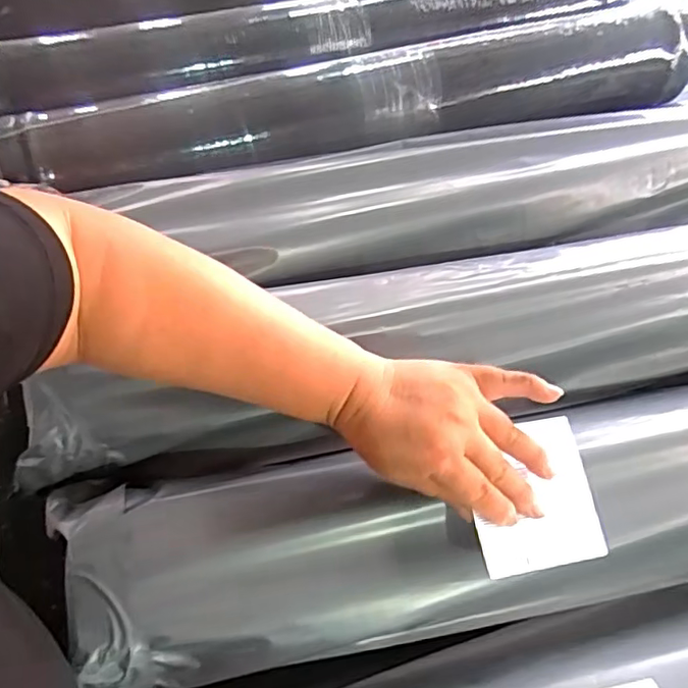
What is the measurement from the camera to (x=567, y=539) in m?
0.40

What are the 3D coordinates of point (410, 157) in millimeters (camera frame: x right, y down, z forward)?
(60, -172, 591)

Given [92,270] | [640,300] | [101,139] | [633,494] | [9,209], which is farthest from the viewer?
[101,139]

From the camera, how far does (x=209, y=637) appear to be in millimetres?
356

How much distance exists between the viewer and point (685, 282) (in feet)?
1.76

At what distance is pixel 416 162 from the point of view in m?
0.58

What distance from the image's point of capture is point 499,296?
505 mm

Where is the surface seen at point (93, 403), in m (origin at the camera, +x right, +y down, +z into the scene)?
(-0.186, 0.046, 0.422)

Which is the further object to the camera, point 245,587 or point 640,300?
point 640,300

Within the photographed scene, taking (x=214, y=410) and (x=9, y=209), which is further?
(x=214, y=410)

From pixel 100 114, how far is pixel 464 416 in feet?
1.57

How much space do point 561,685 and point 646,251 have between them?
0.37m

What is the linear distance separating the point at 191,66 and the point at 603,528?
0.61 metres

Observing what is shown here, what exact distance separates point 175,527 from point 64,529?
0.255ft

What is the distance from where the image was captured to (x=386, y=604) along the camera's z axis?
15.14 inches

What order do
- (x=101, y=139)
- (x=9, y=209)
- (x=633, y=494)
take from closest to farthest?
(x=9, y=209) < (x=633, y=494) < (x=101, y=139)

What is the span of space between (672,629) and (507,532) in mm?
143

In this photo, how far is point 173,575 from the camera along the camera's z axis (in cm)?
36.6

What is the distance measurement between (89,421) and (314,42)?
508 mm

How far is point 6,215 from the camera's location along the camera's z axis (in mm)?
285

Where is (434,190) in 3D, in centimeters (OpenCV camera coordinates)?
(8.1, -13.7, 57.3)

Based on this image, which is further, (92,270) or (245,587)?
(245,587)

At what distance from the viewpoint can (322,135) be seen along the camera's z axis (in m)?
0.66
